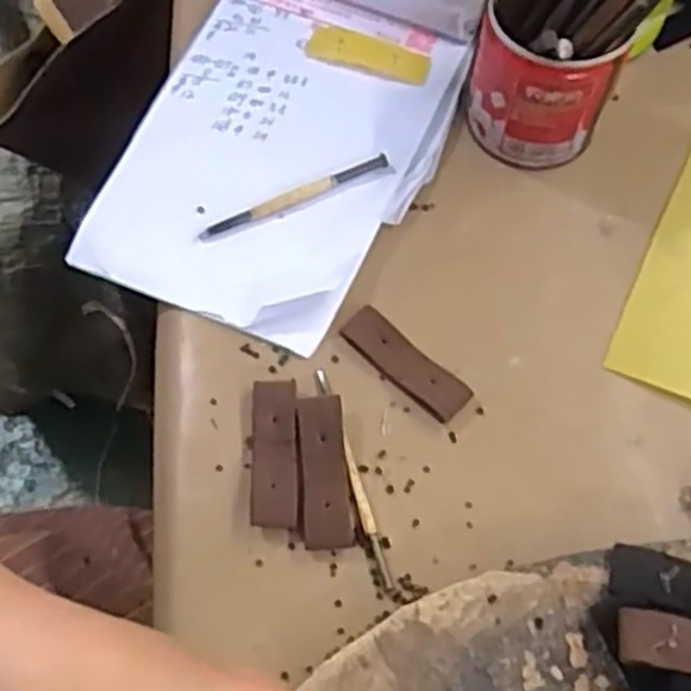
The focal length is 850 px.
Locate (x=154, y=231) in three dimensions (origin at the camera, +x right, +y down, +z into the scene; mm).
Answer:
(-91, -54, 401)

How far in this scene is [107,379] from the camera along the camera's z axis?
3.234 feet

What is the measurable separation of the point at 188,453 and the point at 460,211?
0.174 metres

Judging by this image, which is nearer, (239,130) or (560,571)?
(560,571)

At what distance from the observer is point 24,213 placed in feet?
2.648

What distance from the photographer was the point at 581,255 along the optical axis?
0.405 m

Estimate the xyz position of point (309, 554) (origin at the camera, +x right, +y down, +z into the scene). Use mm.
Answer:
(-15, 83, 336)

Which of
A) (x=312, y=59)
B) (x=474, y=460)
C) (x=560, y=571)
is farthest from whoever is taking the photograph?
(x=312, y=59)

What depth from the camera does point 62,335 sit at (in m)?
0.881

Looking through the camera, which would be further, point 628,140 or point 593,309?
point 628,140

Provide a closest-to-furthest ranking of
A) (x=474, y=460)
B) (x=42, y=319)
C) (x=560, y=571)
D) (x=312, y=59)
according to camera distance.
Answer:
(x=560, y=571)
(x=474, y=460)
(x=312, y=59)
(x=42, y=319)

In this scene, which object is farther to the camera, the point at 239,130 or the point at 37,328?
the point at 37,328

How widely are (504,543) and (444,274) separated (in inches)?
4.93

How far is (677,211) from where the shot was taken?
416 mm

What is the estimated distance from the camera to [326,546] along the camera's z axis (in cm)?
33.3

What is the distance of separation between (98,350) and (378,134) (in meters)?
0.587

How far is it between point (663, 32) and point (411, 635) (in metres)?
0.343

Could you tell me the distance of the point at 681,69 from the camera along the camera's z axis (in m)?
0.459

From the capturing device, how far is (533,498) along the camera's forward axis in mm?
352

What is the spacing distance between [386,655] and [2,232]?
0.641 metres

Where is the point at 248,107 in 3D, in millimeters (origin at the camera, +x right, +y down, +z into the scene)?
(-50, -120, 430)

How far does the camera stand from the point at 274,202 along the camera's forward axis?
40.2 cm

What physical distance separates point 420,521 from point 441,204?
0.156 meters
